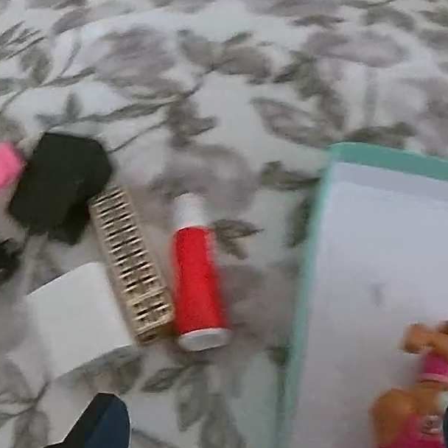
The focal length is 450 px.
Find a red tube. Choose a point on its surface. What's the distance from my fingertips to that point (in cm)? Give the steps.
Where the fingertips would meet: pixel (282, 396), depth ≈ 13.1 cm
Red tube: pixel (199, 289), depth ≈ 18.7 cm
Forward = object depth - fingertip depth = 18.7 - 13.1 = 5.6 cm
Right of the fingertips ≈ -3.5 cm
Down from the fingertips ≈ -3.0 cm
Distance = √(forward² + right² + down²) = √(5.6² + (-3.5)² + (-3.0)²) = 7.3 cm
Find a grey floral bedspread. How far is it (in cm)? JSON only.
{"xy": [213, 50], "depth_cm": 27.6}
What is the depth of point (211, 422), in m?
0.189
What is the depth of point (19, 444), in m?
0.178
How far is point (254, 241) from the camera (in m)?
0.224
